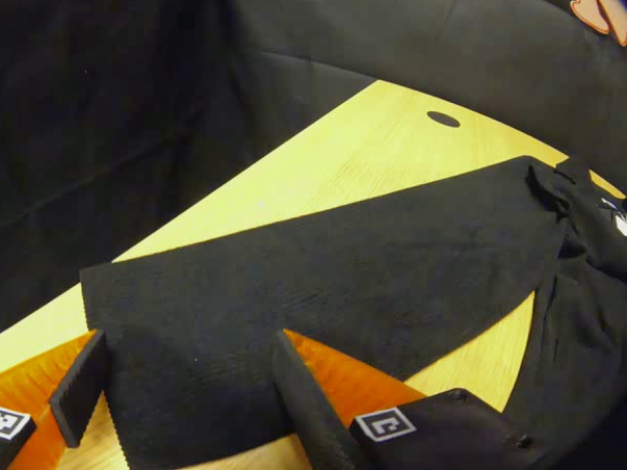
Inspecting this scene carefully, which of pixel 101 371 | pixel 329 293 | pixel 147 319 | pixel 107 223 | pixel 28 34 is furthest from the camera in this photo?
pixel 107 223

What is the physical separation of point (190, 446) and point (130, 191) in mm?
558

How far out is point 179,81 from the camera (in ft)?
1.784

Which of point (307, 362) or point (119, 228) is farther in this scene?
point (119, 228)

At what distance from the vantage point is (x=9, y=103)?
0.239 meters

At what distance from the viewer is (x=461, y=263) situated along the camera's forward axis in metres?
0.208

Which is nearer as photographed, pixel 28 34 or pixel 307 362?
pixel 307 362

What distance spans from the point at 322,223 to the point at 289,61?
59.1 cm

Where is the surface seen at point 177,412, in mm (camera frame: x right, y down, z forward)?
(-45, 81, 104)

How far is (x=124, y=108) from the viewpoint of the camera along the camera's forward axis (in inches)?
17.31

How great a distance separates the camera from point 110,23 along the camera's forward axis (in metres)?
0.327

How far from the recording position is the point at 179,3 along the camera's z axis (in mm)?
439

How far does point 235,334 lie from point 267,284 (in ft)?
0.117

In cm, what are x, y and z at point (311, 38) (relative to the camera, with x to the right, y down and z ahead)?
(3.3, -45.3, 58.0)

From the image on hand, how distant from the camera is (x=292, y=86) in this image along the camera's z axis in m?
0.671

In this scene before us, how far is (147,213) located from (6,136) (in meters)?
0.359

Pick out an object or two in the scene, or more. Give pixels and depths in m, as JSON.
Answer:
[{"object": "tabletop", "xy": [350, 152], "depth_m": 0.293}]

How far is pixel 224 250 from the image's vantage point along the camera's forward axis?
17.5cm
